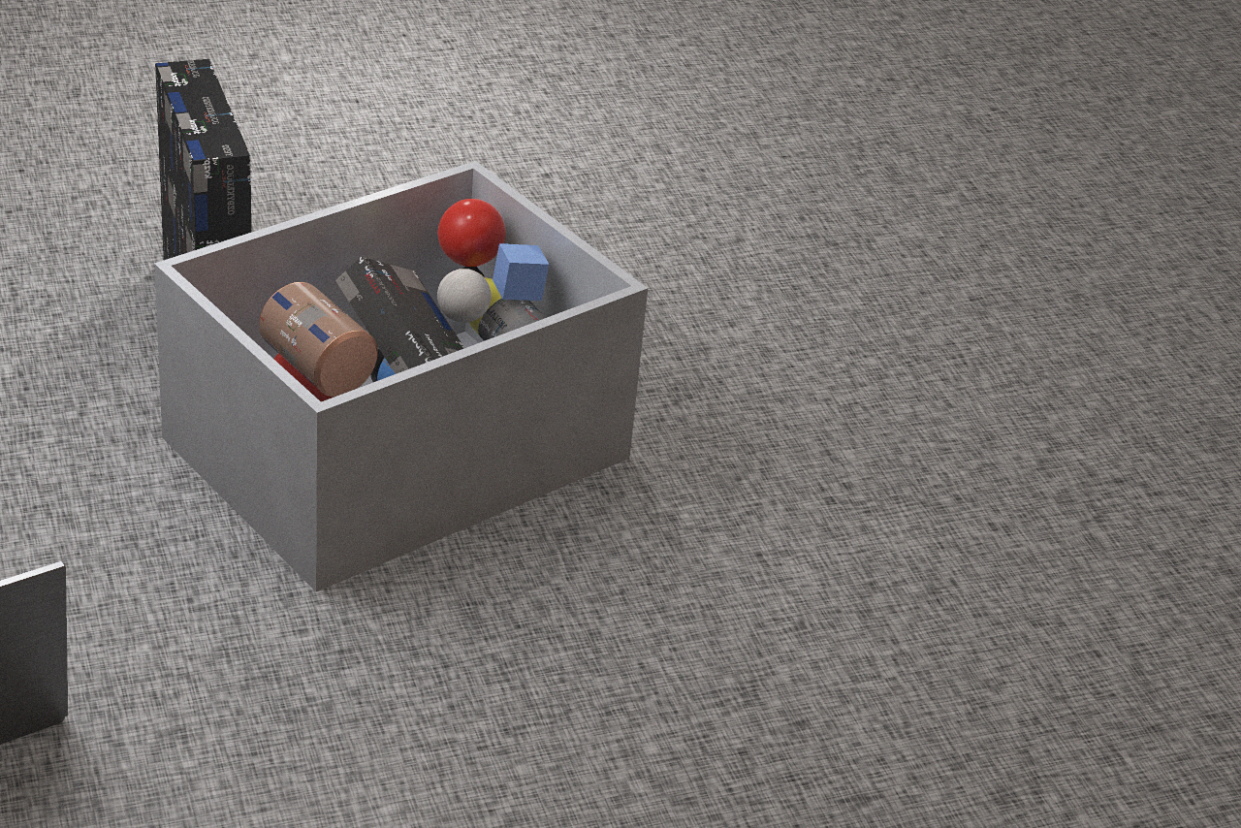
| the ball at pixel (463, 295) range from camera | 2.37 metres. |
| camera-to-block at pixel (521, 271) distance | 2.39 metres. |
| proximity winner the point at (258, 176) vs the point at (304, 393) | The point at (304, 393). |
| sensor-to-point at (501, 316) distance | 2.40 metres. |
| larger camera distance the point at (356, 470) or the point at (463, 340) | The point at (463, 340). |
